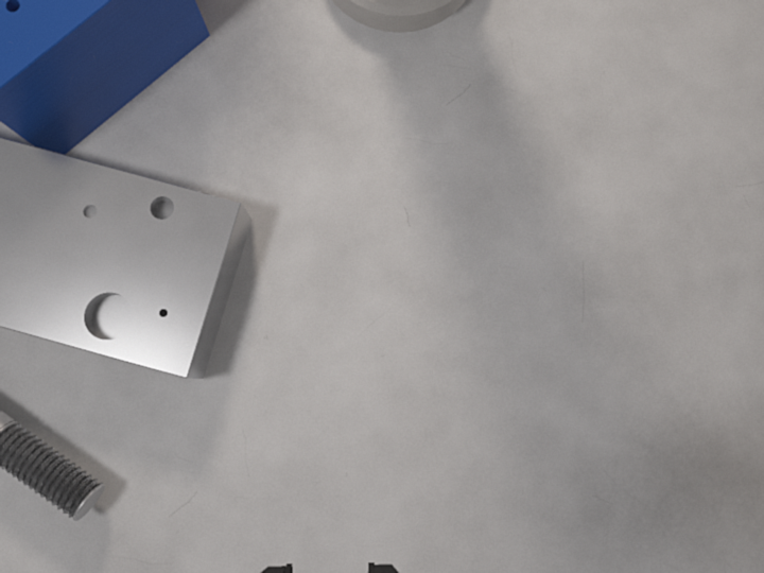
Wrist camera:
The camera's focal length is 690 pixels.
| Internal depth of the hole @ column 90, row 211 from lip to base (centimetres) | 0.3 cm |
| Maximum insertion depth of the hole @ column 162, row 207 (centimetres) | 0.9 cm |
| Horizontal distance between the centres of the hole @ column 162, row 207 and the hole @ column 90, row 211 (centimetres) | 3.3 cm |
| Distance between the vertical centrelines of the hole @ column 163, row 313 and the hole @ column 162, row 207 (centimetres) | 4.9 cm |
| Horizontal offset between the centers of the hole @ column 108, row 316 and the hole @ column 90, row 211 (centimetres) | 5.0 cm |
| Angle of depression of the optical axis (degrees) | 82 degrees |
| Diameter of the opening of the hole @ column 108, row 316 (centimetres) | 2.2 cm |
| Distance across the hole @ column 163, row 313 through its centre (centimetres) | 0.4 cm |
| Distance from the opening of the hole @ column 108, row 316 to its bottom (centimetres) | 1.0 cm |
